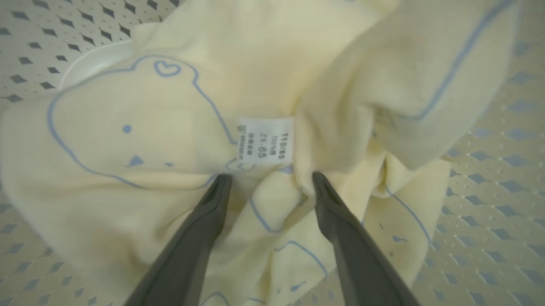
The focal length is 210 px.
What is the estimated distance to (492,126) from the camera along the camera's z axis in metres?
0.200

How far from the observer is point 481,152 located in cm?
20.0

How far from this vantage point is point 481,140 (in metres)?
0.200

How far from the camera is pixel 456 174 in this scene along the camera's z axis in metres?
0.194
